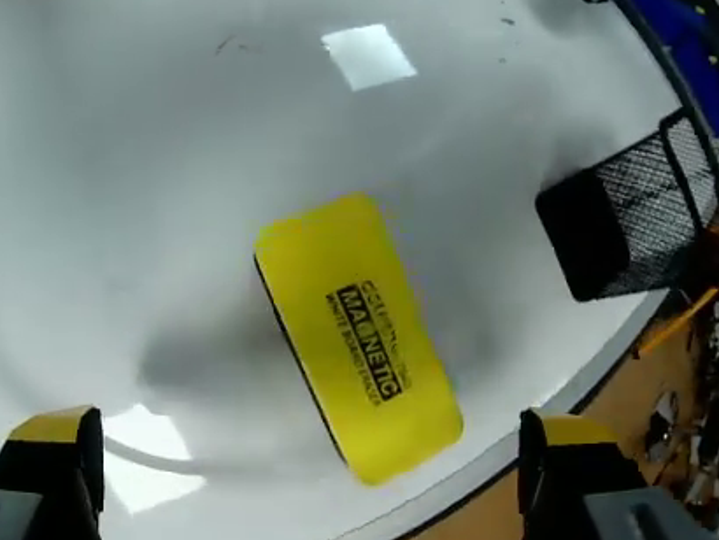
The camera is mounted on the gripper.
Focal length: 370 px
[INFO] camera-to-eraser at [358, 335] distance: 13.5 cm.
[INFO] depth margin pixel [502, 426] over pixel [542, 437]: 8.4 cm.
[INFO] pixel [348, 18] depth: 19.0 cm.
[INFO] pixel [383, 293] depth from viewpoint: 14.0 cm.
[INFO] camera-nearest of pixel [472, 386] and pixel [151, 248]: Pixel [151, 248].
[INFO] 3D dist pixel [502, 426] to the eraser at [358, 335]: 10.5 cm.
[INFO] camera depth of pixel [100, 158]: 14.0 cm.
